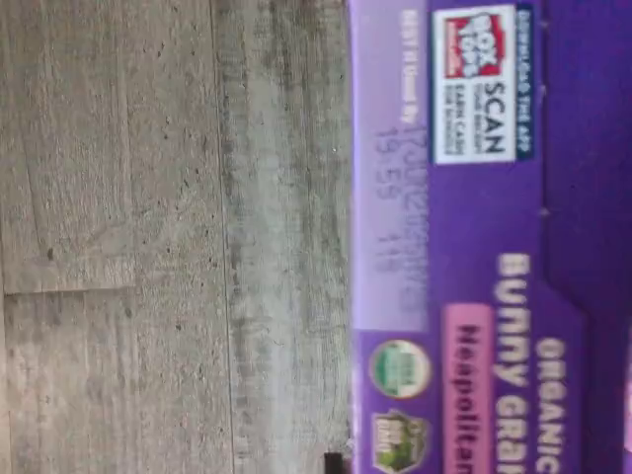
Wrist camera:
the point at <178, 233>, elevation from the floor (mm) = 0
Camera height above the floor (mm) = 372
